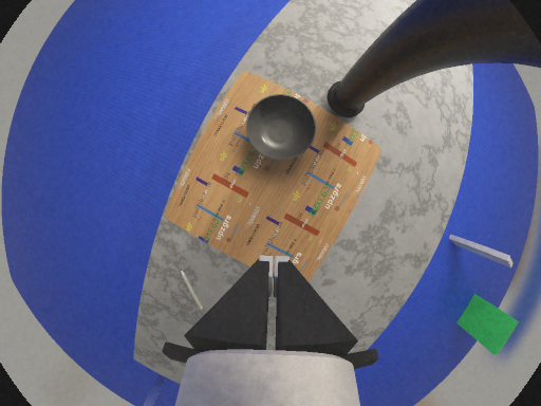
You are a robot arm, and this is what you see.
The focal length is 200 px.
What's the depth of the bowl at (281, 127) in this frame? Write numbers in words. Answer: Three hundred ninety-four millimetres
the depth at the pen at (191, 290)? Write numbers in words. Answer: Four hundred thirty-two millimetres
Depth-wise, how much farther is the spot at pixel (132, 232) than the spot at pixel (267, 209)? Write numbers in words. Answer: Six hundred forty-one millimetres
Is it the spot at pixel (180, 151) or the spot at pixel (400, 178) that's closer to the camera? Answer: The spot at pixel (400, 178)
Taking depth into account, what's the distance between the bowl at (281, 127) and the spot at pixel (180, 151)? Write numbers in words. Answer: Eight hundred twenty-eight millimetres
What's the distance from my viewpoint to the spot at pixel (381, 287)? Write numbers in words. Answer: Four hundred forty-seven millimetres
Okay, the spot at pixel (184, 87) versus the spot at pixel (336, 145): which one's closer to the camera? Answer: The spot at pixel (336, 145)
